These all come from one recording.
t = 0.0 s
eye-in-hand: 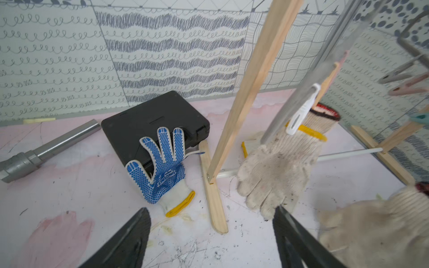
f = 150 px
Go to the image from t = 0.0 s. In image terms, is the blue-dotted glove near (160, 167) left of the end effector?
yes
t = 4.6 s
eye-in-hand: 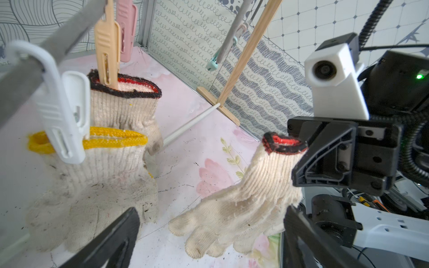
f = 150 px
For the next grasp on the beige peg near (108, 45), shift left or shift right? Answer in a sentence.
For alignment with the beige peg near (108, 45), the direction of travel is left.
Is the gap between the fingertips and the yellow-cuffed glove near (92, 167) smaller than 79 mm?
no
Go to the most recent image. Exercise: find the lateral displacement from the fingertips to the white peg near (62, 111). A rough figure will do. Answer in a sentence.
The off-center distance of the white peg near (62, 111) from the gripper centerline is 78 mm left.
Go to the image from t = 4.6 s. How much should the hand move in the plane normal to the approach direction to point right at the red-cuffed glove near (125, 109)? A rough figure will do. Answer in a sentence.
To line the gripper up with the red-cuffed glove near (125, 109), it should move 94 mm left and 33 mm up.
